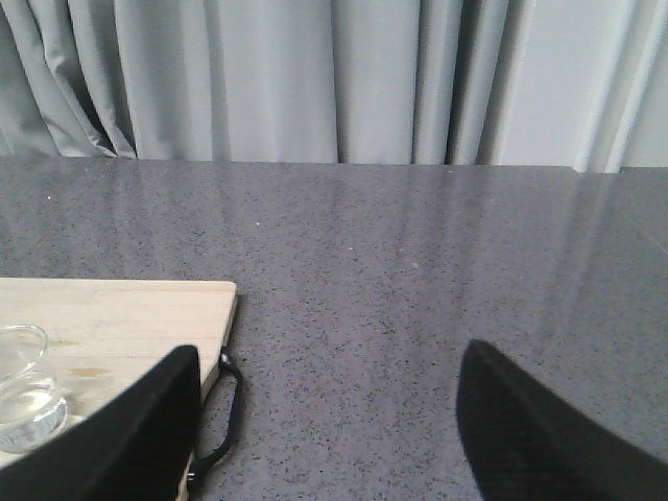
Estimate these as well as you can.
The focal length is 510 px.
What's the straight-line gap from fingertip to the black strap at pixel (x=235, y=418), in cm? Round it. 25
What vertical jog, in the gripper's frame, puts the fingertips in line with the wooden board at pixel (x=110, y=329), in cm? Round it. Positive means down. 14
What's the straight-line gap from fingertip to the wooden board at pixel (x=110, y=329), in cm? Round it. 34
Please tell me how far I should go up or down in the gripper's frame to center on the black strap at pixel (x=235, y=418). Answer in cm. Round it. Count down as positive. 16
